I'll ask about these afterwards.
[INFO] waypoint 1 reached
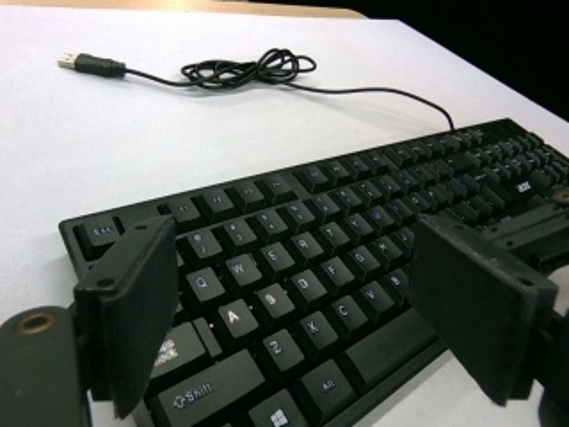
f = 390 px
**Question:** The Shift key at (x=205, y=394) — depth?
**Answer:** 0.129 meters

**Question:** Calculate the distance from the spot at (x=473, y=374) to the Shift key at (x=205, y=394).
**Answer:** 0.086 meters

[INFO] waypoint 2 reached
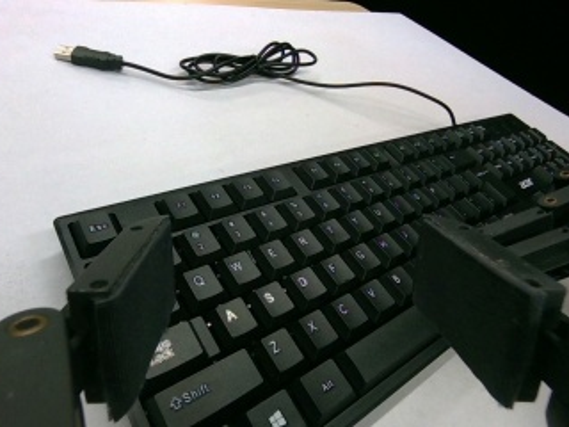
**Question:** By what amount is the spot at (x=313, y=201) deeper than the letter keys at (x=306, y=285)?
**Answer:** 0.038 meters

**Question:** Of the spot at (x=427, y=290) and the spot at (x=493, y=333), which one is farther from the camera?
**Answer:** The spot at (x=427, y=290)

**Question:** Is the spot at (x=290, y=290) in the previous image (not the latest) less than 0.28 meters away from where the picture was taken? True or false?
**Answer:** True

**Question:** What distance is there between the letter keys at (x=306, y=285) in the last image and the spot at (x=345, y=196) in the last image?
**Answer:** 0.068 meters

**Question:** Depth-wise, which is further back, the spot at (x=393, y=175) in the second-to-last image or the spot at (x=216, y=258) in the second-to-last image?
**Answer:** The spot at (x=393, y=175) in the second-to-last image

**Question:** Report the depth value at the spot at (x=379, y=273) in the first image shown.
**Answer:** 0.193 meters

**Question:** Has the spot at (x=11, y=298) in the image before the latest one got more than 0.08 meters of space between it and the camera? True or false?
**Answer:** True

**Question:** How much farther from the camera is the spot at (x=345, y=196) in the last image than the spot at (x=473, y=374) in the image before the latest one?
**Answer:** 0.134 meters

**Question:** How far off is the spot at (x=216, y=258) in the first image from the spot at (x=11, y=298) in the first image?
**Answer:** 0.082 meters

